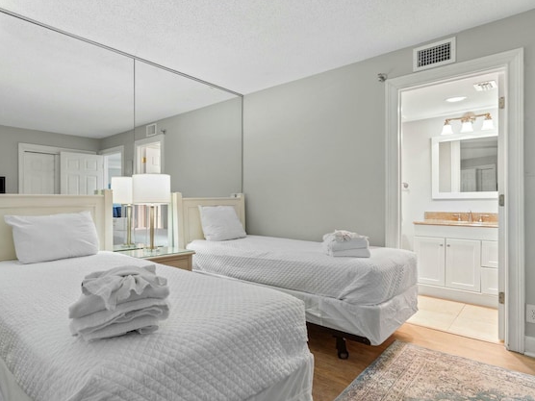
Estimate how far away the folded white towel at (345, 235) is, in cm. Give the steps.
Opposite edges: (322, 236), (367, 237)
Actual span: about 34.7 cm
Apparent span = sqrt((367 - 322)^2 + (237 - 236)^2) = 45 px
Focal length: about 330 px
Distance from the camera = focal length * actual span / apparent span = 330 * 34.7 / 45 = 254.5 cm
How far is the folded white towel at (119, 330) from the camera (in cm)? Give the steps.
Opposite edges: (77, 335), (161, 322)
Actual span: about 27.3 cm
Apparent span = sqrt((161 - 77)^2 + (335 - 322)^2) = 85 px
Distance from the camera = focal length * actual span / apparent span = 330 * 27.3 / 85 = 106.0 cm
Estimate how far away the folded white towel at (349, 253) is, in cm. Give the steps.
Opposite edges: (328, 253), (370, 253)
Actual span: about 31.5 cm
Apparent span = 370 - 328 = 42 px
Distance from the camera = focal length * actual span / apparent span = 330 * 31.5 / 42 = 247.5 cm
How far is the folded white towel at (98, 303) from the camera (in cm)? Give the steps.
Opposite edges: (69, 307), (168, 285)
Actual span: about 32.9 cm
Apparent span = sqrt((168 - 69)^2 + (307 - 285)^2) = 101 px
Distance from the camera = focal length * actual span / apparent span = 330 * 32.9 / 101 = 107.5 cm
